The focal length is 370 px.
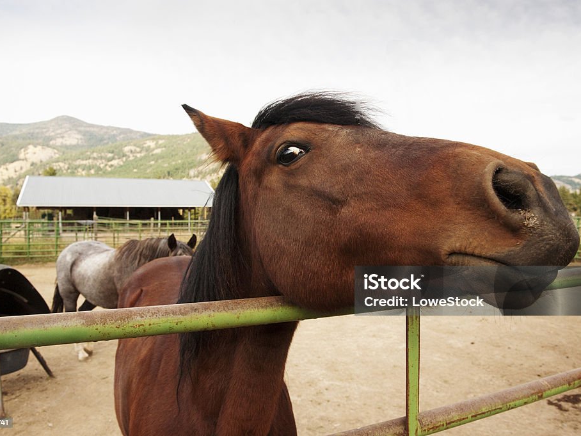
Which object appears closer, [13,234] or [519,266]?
[519,266]

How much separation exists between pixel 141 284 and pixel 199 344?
2.06 meters

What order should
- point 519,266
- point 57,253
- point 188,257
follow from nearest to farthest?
point 519,266, point 188,257, point 57,253

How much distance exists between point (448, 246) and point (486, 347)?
5.96 meters

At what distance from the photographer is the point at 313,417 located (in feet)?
13.3

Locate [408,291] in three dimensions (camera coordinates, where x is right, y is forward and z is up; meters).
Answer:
(0.37, 1.16, -0.23)

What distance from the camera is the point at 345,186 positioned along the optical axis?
1255mm

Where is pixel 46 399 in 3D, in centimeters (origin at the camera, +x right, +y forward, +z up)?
(-295, 451, -219)

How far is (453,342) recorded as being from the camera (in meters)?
6.17

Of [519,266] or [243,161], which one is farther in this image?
[243,161]

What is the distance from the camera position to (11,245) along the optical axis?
51.3ft

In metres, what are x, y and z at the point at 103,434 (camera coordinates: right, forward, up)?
(-1.88, 3.77, -2.18)

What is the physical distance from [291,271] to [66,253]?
7.19 meters

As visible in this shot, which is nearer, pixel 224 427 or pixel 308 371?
pixel 224 427

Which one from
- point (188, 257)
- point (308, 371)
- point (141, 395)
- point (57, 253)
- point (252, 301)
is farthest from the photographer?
point (57, 253)

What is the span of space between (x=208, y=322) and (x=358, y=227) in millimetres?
546

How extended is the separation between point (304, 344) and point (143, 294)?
3.80 meters

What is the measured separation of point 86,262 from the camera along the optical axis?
6649mm

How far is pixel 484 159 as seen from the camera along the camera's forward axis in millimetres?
1015

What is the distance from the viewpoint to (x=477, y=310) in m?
1.35

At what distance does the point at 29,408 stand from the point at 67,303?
285cm

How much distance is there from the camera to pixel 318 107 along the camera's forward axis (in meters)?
1.50

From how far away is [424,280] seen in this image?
3.68 ft
